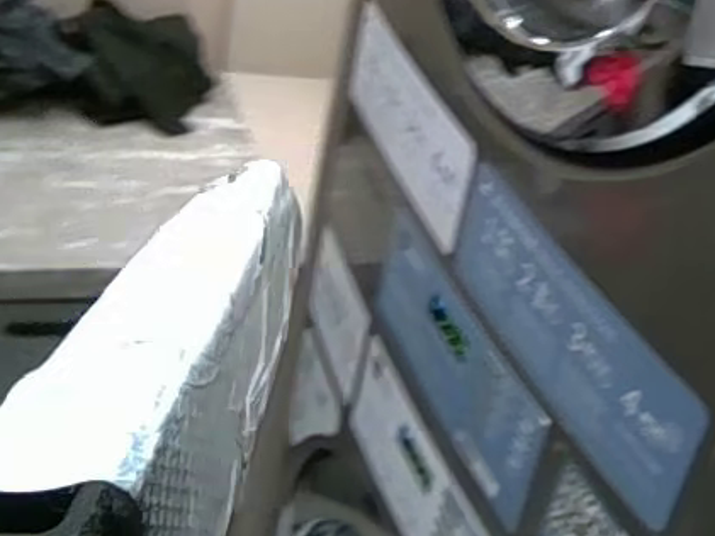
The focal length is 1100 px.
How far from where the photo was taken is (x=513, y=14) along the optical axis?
0.694m

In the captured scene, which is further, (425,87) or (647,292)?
(425,87)

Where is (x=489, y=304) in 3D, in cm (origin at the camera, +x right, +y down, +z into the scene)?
(9.2, 2.5, 76.3)

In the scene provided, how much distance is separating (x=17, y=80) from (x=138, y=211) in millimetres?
235

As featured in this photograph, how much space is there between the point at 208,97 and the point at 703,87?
109.3cm

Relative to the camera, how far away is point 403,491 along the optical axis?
3.077 feet

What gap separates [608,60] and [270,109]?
0.990 m

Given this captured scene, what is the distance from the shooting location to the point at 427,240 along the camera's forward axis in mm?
858

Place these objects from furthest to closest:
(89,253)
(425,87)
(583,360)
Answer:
1. (89,253)
2. (425,87)
3. (583,360)

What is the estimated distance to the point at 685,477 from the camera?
0.583 metres

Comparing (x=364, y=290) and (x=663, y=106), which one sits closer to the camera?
(x=663, y=106)

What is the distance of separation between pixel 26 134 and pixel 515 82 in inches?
32.75

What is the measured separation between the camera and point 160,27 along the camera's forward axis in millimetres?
1531

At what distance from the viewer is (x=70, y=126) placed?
1419mm

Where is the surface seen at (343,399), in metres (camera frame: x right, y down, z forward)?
(-0.007, 0.123, 1.079)

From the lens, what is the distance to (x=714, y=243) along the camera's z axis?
53.6cm

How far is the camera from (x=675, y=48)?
53.1 centimetres

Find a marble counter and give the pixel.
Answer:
(38, 194)
